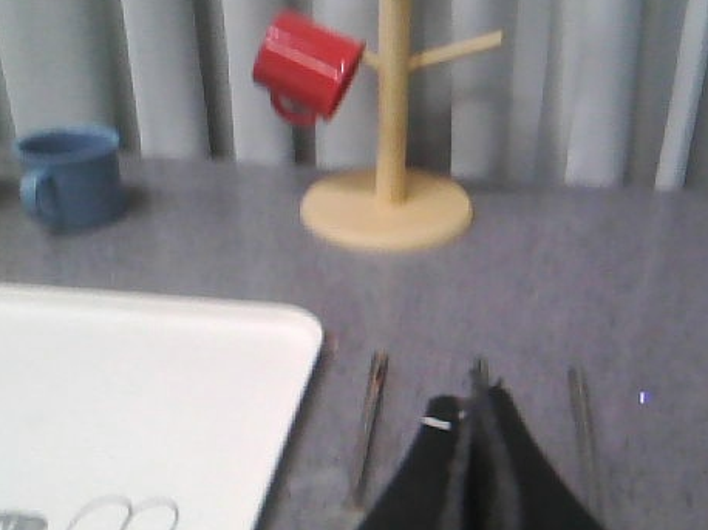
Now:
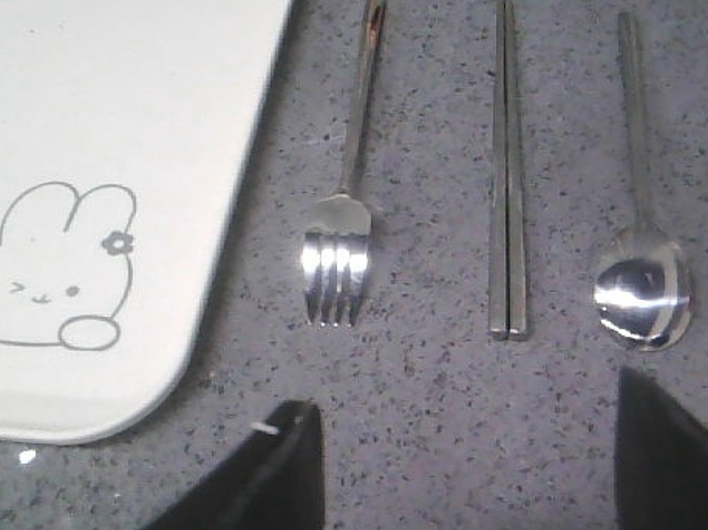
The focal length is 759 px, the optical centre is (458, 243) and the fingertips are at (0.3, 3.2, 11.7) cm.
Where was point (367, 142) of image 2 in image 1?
[369, 466]
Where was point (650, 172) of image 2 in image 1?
[599, 488]
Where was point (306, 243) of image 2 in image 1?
out of view
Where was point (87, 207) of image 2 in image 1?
[138, 519]
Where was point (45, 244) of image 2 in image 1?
out of view
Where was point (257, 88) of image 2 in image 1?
[283, 424]
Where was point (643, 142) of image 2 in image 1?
[593, 464]
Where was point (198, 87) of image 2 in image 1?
[237, 424]
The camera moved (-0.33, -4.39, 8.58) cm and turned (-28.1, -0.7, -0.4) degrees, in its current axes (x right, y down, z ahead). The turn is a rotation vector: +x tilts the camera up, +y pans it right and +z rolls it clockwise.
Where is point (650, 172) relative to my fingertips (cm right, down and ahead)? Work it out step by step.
Same point in image 1: (599, 488)
Lens distortion: small
Without the rotation = (599, 488) rotated by (28.1, 0.7, 0.4) degrees = (604, 107)
Disparity in y = 107 - 172 = -65 px
Pixels from centre = 107 - 243 = -136 px
Depth = (focal length * move down - pixels from centre * move ahead) / disparity = (759 * (-4.39) - (-136) * 8.58) / (-65) = (-3332.01 - (-1166.88)) / (-65) = -2165.13 / (-65) = 33.3 cm
Right of the camera = (x - centre x) * depth / focal length = (650 - 458) * 33.3 / 759 = 8.4 cm
Down from the camera = (y - centre y) * depth / focal length = (172 - 243) * 33.3 / 759 = -3.1 cm
Offset = (right, down, depth) - fingertips = (8.4, -3.1, 33.3) - (0.3, 3.2, 11.7) = (8.1, -6.3, 21.6) cm
Between the fingers? no
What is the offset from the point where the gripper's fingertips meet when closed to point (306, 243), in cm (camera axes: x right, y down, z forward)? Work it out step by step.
Same point in image 1: out of view, so can't triangulate
Depth ≈ 29.1 cm
Right of the camera = (x - centre x) * depth / focal length = (306 - 458) * 29.1 / 759 = -5.8 cm
Down from the camera = (y - centre y) * depth / focal length = (243 - 243) * 29.1 / 759 = 0.0 cm
Offset = (right, down, depth) - fingertips = (-5.8, 0.0, 29.1) - (0.3, 3.2, 11.7) = (-6.1, -3.2, 17.4) cm
Between the fingers? no
